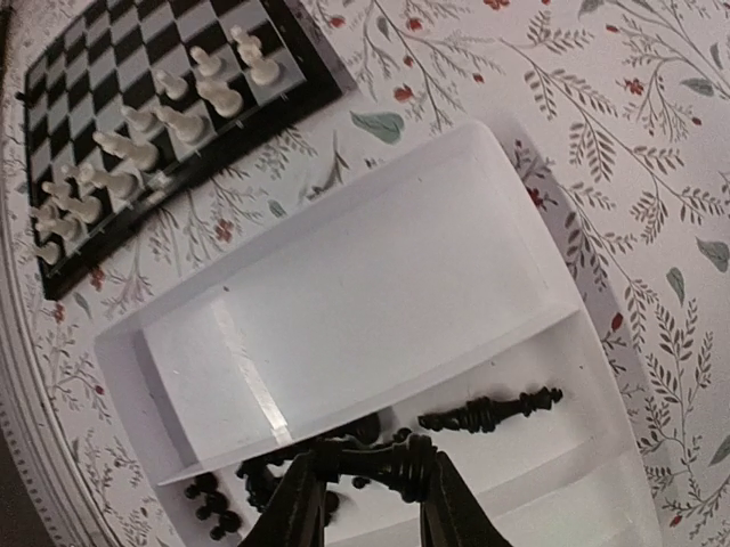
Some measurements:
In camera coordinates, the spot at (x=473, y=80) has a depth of 8.2 inches.
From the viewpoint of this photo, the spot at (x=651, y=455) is 6.8 inches away.
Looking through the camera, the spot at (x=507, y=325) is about 7.7 inches away.
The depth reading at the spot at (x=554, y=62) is 7.9 inches.
